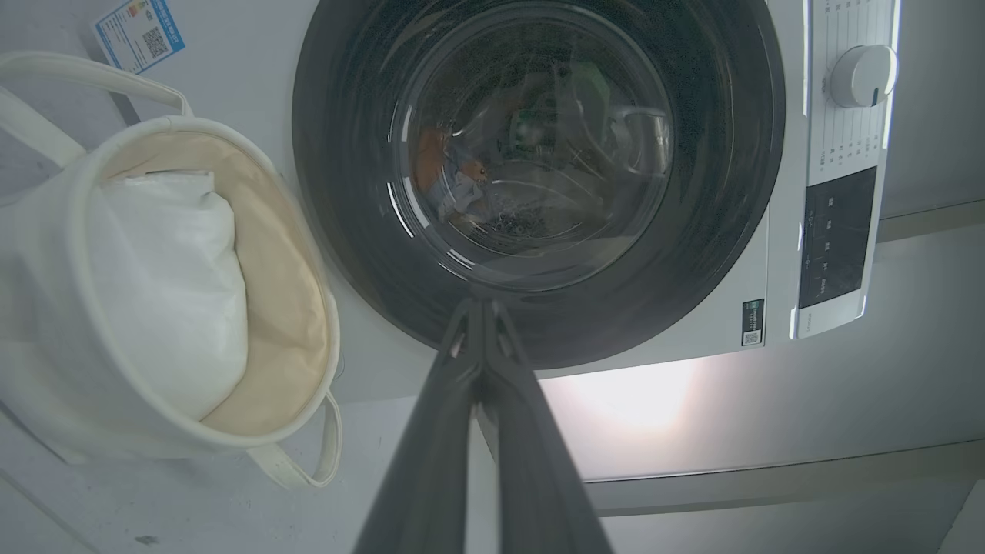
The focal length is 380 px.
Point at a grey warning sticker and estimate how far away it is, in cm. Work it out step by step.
Location: (750, 306)
Opposite edges: (752, 345), (753, 301)
Span in pixels = √((753 − 752)² + (345 − 301)²) = 44 px
Real span ≈ 5.6 cm
Distance = focal length × real span ÷ span in pixels = 380 × 5.6 ÷ 44 = 48.4 cm
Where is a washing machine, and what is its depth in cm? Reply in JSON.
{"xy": [596, 162], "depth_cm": 43.1}
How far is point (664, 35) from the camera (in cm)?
35.6
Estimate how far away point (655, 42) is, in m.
0.36
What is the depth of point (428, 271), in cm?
47.2
